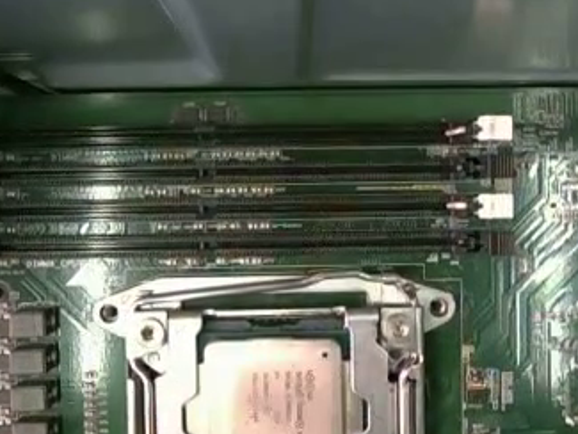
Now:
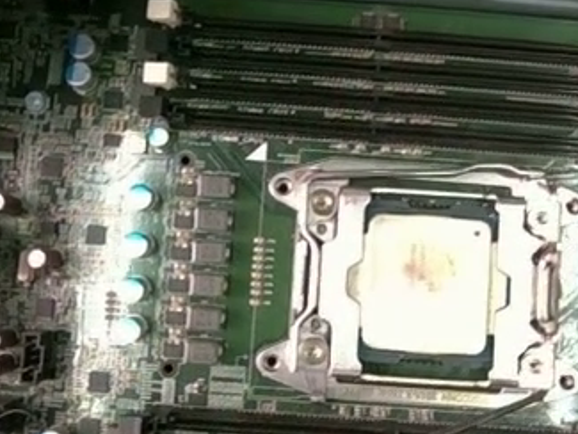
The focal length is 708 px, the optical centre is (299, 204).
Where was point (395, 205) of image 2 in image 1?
[232, 328]
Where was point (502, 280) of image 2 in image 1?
[357, 402]
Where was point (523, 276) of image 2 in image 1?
[381, 395]
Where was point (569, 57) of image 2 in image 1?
[424, 138]
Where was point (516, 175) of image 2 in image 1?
[369, 279]
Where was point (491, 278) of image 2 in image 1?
[345, 400]
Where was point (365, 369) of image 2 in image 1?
out of view
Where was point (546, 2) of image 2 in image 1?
[391, 77]
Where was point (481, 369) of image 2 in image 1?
out of view
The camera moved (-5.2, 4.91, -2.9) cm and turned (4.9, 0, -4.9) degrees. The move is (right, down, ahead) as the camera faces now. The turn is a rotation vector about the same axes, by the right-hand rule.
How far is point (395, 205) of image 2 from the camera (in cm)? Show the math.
Same point in image 1: (232, 328)
Lens distortion: small
Without the rotation = (232, 328) rotated by (-4.9, 0, 4.9) degrees = (218, 385)
Shift in y = 385 − 205 = 180 px
Pixels from centre = 385 − 204 = 181 px
Depth = (focal length × move down − pixels from centre × move ahead) / shift = (708 × 4.91 − 181 × (-2.9)) / 180 = (3476.28 − (-524.9)) / 180 = 4001.18 / 180 = 22.2 cm
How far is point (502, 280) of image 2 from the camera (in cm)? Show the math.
Same point in image 1: (357, 402)
Lens distortion: small
Without the rotation = (357, 402) rotated by (-4.9, 0, 4.9) degrees = (338, 473)
Shift in y = 473 − 280 = 193 px
Pixels from centre = 473 − 204 = 269 px
Depth = (focal length × move down − pixels from centre × move ahead) / shift = (708 × 4.91 − 269 × (-2.9)) / 193 = (3476.28 − (-780.1)) / 193 = 4256.38 / 193 = 22.1 cm
